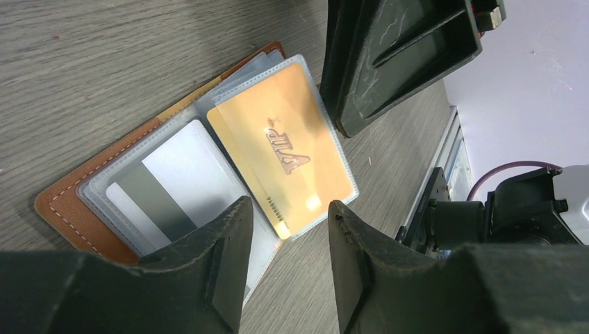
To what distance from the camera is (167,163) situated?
5.08 inches

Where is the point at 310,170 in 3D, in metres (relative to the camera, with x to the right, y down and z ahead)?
(0.009, 0.001, 0.168)

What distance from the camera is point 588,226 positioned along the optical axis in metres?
0.267

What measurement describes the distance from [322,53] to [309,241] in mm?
152

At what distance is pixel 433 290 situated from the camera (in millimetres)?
44

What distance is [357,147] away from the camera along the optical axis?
0.282 m

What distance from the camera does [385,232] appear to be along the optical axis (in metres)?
0.312

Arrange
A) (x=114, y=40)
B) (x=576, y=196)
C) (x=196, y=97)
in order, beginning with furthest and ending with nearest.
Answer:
(x=576, y=196), (x=196, y=97), (x=114, y=40)

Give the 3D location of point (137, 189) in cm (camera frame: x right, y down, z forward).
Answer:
(-6.2, 0.8, 11.8)

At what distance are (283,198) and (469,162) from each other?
2.021 feet

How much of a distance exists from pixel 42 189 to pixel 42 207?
11 millimetres

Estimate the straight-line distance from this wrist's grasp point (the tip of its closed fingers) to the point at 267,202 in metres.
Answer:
0.018

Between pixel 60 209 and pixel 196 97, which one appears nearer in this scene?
pixel 60 209

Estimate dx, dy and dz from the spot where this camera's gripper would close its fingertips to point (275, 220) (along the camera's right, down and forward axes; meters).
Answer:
(-0.008, 0.011, 0.018)

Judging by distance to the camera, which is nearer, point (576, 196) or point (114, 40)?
point (114, 40)

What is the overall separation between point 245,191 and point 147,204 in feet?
0.171

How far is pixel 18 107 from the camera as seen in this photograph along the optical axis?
10.3 cm

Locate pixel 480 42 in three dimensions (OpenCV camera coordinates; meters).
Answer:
(0.091, -0.062, 0.146)

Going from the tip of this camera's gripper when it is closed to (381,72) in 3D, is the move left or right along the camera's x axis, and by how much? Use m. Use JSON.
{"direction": "right", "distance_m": 0.045}

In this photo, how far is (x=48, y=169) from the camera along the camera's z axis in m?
0.107

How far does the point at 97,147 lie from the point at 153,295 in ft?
0.311

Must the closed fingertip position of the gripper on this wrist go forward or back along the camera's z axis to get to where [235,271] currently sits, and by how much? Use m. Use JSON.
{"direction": "back", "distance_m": 0.045}

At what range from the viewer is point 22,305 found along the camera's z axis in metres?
0.031

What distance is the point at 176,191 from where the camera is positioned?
0.131 metres

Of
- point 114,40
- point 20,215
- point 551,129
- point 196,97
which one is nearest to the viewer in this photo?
point 20,215

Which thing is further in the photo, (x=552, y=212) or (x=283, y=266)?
(x=552, y=212)

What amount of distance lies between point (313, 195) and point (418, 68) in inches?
3.45
